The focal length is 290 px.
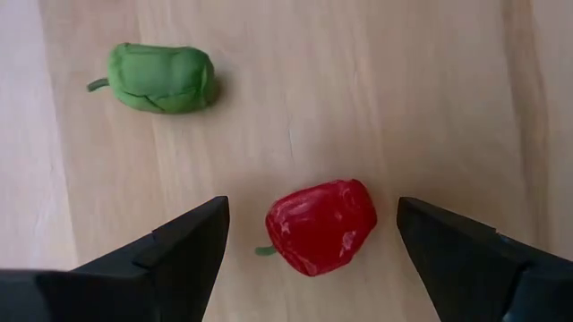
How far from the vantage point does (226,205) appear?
101mm

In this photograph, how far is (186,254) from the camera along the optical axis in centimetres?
7.2

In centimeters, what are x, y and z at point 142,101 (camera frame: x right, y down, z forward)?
(-5.1, -2.2, 10.0)

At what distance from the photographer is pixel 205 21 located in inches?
4.68

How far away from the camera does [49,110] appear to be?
0.13 meters

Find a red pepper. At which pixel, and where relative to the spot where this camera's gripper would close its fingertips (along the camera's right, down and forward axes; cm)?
(320,226), offset (0.0, 0.1, -1.6)

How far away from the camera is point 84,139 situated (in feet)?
0.42

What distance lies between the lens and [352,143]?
0.11 m

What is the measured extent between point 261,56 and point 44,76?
0.10 metres

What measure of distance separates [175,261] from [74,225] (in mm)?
94

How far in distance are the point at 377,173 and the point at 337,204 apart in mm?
25

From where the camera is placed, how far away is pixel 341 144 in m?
0.11

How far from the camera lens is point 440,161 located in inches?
4.19

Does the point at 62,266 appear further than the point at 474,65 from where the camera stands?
Yes

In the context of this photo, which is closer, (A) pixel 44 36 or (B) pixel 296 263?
(B) pixel 296 263

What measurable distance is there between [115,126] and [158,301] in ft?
0.30

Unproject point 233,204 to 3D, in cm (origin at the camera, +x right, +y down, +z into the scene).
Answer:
(-2.3, 1.6, 11.8)

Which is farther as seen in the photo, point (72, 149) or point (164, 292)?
point (72, 149)
